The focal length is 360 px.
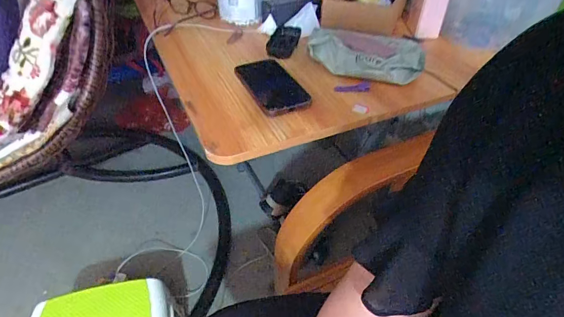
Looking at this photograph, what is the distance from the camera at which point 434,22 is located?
29.40 inches

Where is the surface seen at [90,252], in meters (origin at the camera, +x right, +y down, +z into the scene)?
(-0.670, 0.331, 1.265)

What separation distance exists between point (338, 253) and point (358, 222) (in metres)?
0.071

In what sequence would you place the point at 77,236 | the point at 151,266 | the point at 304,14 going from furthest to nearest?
the point at 77,236, the point at 151,266, the point at 304,14

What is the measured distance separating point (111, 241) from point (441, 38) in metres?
1.223

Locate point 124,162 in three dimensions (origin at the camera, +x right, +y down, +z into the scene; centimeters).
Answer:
(-64.1, 1.5, 146.7)

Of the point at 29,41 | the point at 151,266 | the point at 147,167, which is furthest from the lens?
the point at 147,167

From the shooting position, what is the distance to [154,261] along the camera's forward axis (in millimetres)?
1084

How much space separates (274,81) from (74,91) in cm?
35.8

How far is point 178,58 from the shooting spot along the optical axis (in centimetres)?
67.9

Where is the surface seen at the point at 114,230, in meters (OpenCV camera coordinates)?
(-0.609, 0.261, 1.314)

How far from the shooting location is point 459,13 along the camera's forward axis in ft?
2.411

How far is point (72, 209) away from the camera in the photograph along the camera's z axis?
1.286 metres

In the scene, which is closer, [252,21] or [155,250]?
[252,21]

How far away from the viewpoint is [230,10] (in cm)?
79.5

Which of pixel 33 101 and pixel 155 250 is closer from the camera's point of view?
pixel 33 101

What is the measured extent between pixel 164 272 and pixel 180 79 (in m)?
0.691

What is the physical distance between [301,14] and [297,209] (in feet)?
1.336

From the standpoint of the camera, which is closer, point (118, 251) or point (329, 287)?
point (329, 287)

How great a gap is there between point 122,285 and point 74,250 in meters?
0.541

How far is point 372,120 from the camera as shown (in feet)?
1.826

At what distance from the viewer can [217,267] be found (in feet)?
3.532

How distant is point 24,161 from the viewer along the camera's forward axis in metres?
0.641
